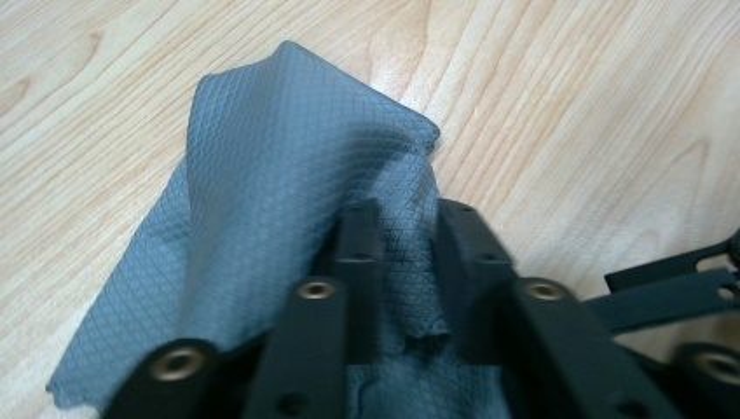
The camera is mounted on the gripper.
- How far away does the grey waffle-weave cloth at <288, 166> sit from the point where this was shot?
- roughly 8.1 cm
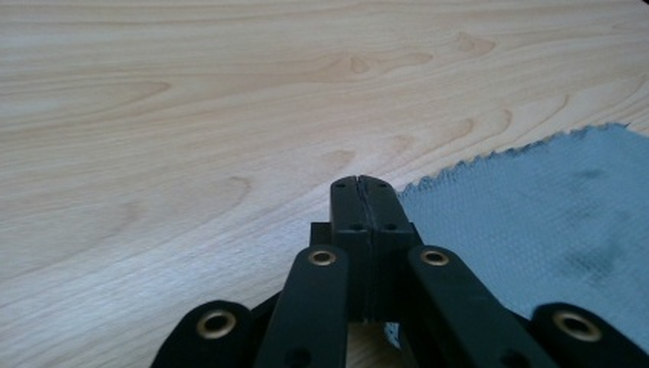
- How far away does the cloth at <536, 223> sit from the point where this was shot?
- roughly 16.0 cm
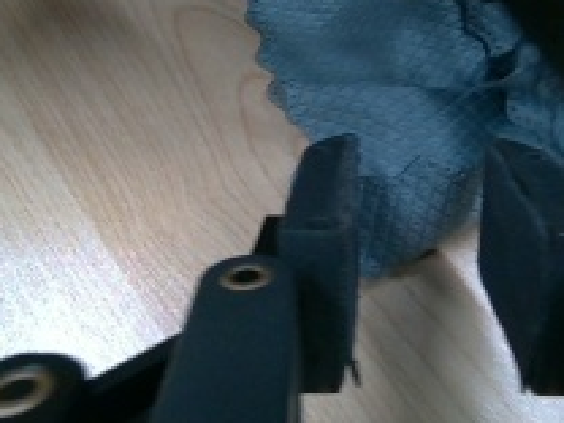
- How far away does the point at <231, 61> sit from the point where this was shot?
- roughly 14.7 cm
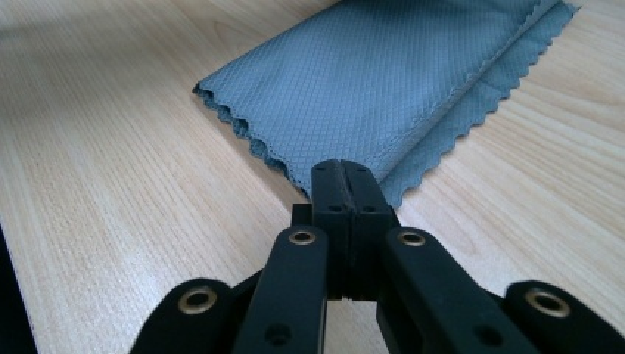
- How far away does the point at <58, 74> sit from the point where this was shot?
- roughly 18.0 cm
